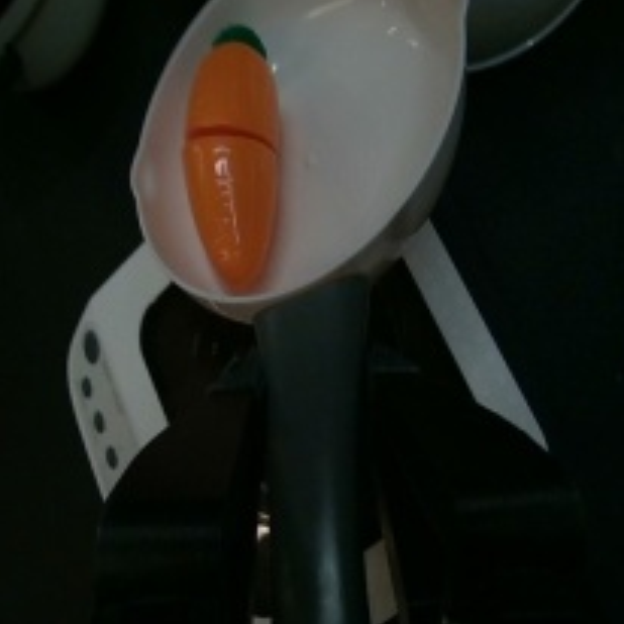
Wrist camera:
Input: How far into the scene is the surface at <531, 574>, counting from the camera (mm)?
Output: 73 mm
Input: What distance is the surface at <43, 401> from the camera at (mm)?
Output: 260 mm
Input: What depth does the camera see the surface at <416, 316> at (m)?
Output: 0.190 m
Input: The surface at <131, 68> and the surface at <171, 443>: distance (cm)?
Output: 22.8 cm
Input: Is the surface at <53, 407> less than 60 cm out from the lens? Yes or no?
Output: yes
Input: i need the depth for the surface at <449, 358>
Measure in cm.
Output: 18.5 cm
